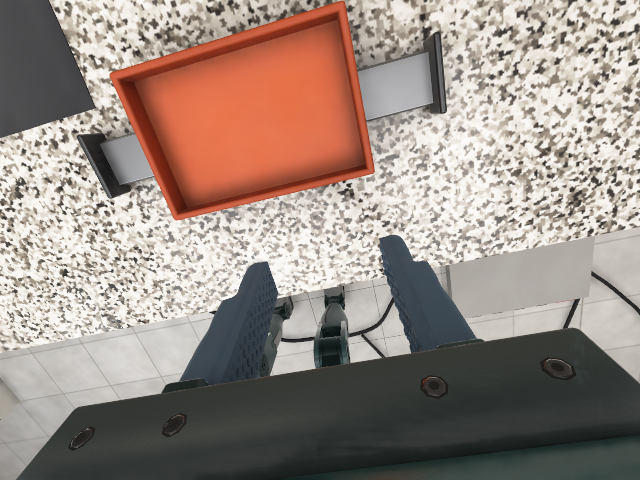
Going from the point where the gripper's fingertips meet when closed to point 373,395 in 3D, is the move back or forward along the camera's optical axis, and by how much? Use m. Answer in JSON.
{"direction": "back", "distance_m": 0.097}

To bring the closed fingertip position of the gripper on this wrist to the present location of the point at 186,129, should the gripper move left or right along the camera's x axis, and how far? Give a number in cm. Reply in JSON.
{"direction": "left", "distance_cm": 9.8}

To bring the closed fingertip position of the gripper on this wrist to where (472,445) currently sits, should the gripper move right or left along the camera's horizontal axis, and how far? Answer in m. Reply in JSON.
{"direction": "right", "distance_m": 0.019}

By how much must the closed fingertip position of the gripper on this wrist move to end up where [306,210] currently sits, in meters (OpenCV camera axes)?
(-0.015, -0.039, 0.114)

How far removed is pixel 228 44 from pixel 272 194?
0.304ft

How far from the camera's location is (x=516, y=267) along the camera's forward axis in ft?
4.083

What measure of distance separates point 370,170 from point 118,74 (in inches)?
6.65

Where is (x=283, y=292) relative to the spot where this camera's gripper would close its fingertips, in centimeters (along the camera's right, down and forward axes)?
(-3.9, 3.9, 14.8)

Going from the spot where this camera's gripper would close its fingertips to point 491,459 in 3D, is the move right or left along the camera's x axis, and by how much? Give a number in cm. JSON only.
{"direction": "right", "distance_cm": 2.1}

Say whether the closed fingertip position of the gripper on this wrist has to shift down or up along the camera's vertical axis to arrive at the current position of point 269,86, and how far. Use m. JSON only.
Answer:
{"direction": "up", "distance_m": 0.116}

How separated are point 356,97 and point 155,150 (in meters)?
0.142

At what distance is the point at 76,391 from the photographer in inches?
66.04

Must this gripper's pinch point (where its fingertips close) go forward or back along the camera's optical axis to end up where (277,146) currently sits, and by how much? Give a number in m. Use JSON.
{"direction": "forward", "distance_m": 0.065}

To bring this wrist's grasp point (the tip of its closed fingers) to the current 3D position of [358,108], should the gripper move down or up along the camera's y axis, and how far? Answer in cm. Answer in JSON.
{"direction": "up", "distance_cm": 9.6}

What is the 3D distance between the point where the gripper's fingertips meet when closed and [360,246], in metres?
0.131

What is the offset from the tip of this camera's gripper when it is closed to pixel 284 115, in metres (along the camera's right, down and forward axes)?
(-0.028, -0.100, 0.057)

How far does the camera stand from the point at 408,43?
21.6 centimetres

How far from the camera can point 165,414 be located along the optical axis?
0.063 m

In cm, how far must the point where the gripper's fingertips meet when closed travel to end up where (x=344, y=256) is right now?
13.2

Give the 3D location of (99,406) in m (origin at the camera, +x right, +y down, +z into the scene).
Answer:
(-0.050, 0.038, 0.069)
